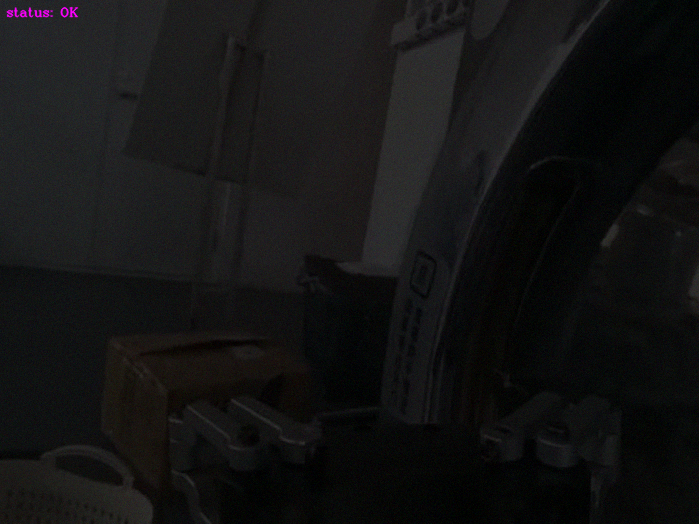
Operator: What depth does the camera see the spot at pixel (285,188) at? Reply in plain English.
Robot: The spot at pixel (285,188) sits about 5.5 feet away.
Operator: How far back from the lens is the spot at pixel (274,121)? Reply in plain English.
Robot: Somewhere near 5.0 feet.
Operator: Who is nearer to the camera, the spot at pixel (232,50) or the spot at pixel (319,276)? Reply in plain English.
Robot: The spot at pixel (232,50) is closest.
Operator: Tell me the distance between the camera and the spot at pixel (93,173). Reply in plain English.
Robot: About 9.9 feet.
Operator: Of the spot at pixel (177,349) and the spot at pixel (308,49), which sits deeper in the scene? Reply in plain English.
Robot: The spot at pixel (308,49) is more distant.
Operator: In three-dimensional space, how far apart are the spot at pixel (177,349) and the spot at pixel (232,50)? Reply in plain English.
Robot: Roughly 2.7 feet in a straight line.
